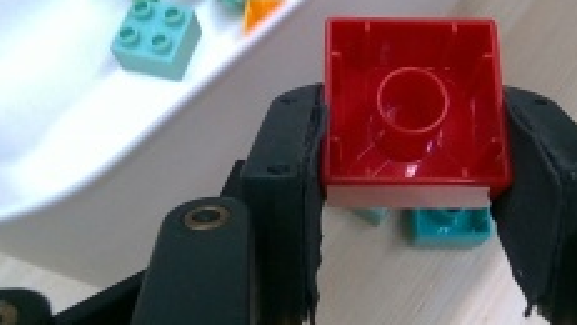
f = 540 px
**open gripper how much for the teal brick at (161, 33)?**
I'd say 3.4 cm.

